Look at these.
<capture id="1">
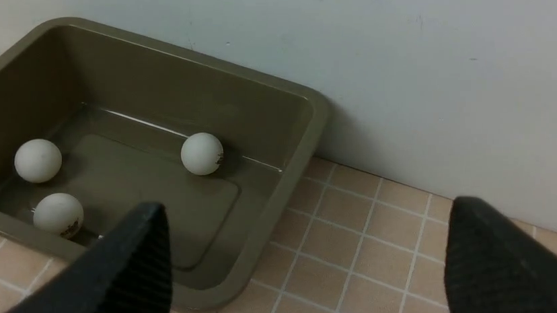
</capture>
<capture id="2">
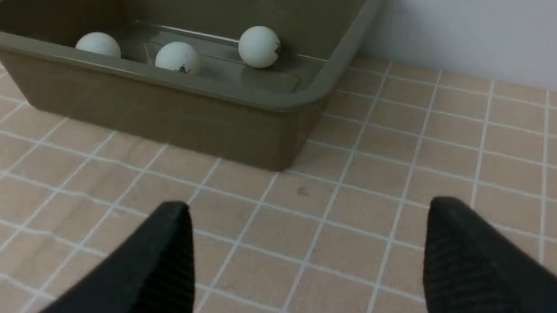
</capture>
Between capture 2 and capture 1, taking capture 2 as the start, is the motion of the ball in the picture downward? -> Yes
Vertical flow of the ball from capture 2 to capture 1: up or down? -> Down
